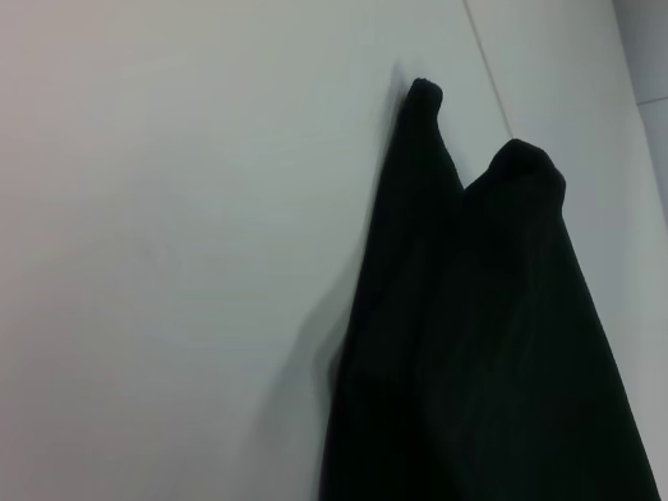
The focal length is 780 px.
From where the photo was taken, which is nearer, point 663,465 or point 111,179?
point 111,179

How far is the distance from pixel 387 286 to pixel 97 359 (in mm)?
113

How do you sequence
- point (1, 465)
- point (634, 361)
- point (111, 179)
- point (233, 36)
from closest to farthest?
point (1, 465)
point (111, 179)
point (233, 36)
point (634, 361)

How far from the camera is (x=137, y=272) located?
143 millimetres

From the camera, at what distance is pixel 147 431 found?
0.14m

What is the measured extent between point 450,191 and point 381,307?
70 millimetres

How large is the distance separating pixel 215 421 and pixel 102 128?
0.06m

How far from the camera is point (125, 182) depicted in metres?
0.14

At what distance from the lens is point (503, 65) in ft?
1.37

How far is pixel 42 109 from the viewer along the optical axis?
0.13 meters

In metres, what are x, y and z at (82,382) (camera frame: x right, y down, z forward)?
(-0.041, 0.022, 0.128)

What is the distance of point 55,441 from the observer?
12.1cm

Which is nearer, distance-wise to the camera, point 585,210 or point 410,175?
point 410,175

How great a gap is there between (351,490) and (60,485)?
9.0 centimetres

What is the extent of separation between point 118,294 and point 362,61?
0.465ft

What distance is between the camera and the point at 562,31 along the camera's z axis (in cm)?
59.9

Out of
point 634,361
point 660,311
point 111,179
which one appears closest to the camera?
point 111,179

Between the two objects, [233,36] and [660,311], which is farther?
[660,311]

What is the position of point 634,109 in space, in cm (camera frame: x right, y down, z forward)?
(36.2, -17.0, 94.9)

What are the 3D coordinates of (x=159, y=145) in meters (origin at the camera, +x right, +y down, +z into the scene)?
(-0.034, -0.021, 0.155)

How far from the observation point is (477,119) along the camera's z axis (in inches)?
14.27

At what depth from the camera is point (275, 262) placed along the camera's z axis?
0.19 m

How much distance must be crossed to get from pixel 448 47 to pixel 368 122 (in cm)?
10.7
